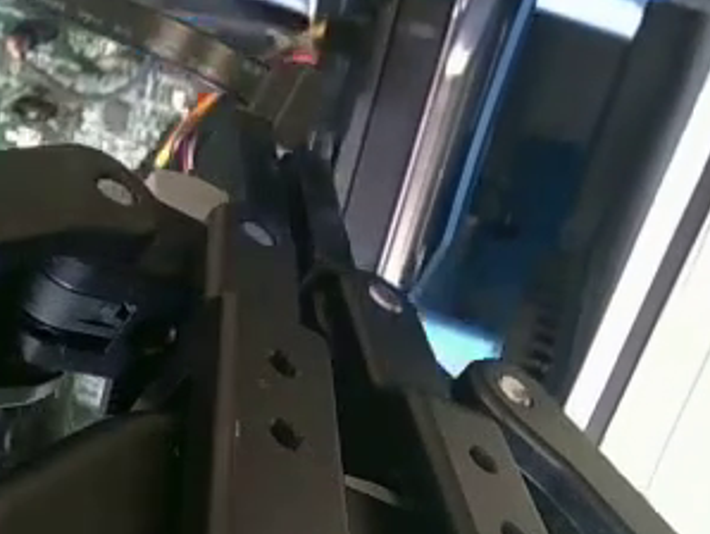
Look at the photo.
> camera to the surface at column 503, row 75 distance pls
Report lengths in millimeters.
207
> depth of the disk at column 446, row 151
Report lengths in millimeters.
190
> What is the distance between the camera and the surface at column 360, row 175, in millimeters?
188
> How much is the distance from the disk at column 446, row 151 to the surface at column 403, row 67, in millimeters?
22
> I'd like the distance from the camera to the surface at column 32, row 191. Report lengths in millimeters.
99
